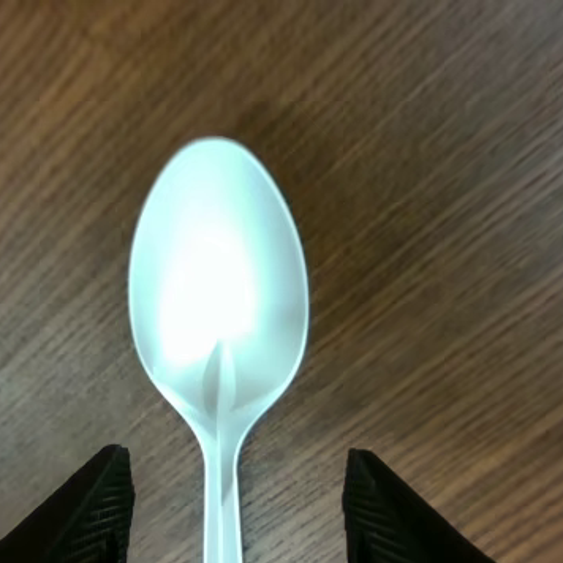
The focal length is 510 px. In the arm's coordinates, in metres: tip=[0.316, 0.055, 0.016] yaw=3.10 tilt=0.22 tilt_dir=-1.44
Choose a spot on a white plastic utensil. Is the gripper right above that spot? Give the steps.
White plastic utensil: at (219, 282)
Spot straight below the gripper: (240, 420)
Offset right in the image ~ -0.005 m
Offset up in the image ~ 0.031 m
Image right, in the arm's axes = (cos(yaw), sin(yaw)) = (cos(3.10), sin(3.10)) = (-0.999, 0.042)
Image up, in the arm's axes = (-sin(yaw), cos(yaw)) = (-0.042, -0.999)
Move = offset right * image right + offset up * image up = -0.005 * (-0.999, 0.042) + 0.031 * (-0.042, -0.999) = (0.004, -0.031) m
Goal = tip + move = (0.316, 0.055) + (0.004, -0.031) = (0.320, 0.024) m
Length of the move = sqrt(0.004**2 + (-0.031)**2) = 0.031 m
Lined up (within 0.02 m)? 0.031 >= 0.02, so no
